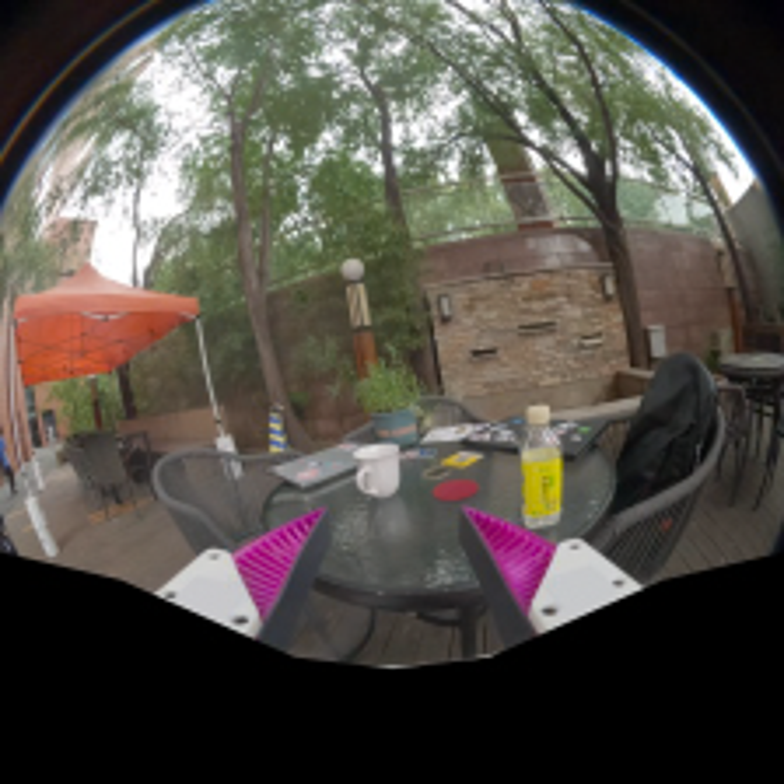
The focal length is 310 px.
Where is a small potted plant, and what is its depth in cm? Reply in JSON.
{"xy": [390, 393], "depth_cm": 92.5}
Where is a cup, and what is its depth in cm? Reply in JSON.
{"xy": [379, 463], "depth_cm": 54.7}
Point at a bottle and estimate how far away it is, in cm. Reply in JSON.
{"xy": [540, 453], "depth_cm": 37.1}
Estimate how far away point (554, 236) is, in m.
3.079
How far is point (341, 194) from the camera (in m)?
2.951
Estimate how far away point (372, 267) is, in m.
2.868
